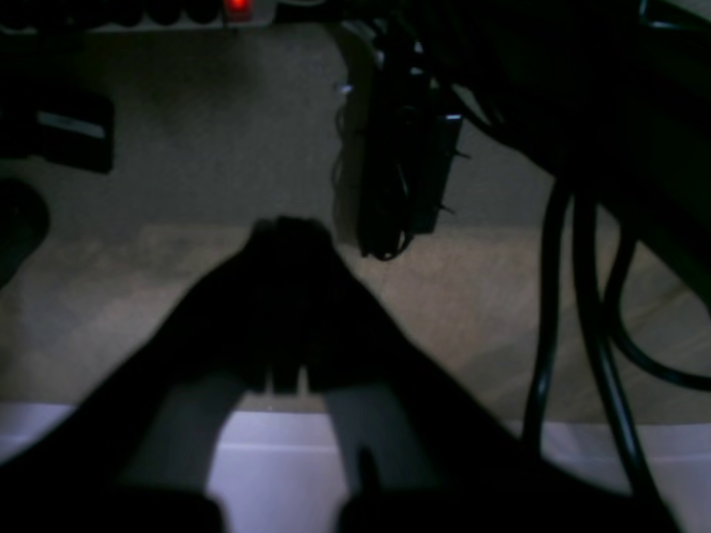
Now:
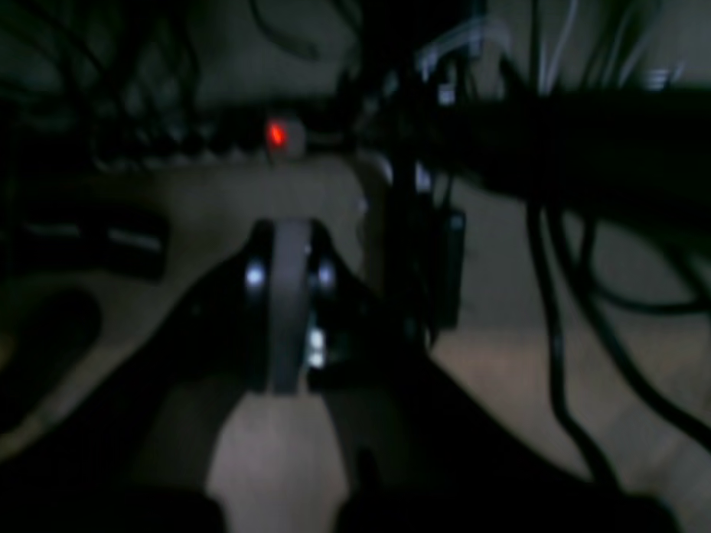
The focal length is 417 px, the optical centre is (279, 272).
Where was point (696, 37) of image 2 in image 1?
out of view
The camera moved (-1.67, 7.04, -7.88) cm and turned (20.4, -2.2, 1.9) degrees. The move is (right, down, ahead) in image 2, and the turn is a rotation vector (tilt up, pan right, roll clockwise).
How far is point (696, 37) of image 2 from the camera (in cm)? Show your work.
Match in image 1: out of view, so can't triangulate
Depth by eye ≈ 24.0 cm
